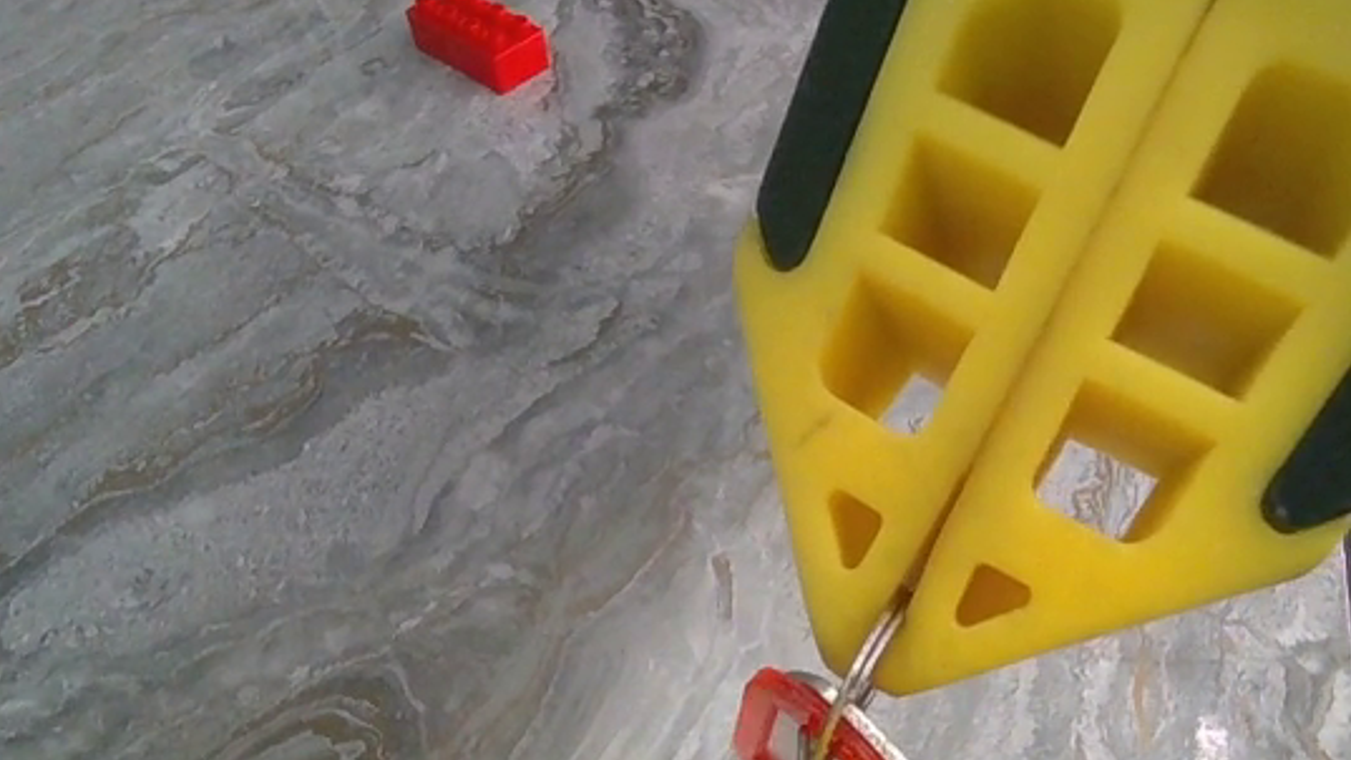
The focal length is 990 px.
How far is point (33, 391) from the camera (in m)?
0.353
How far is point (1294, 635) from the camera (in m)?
0.307
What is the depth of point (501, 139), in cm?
44.1
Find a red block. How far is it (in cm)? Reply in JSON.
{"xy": [479, 36], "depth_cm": 45.1}
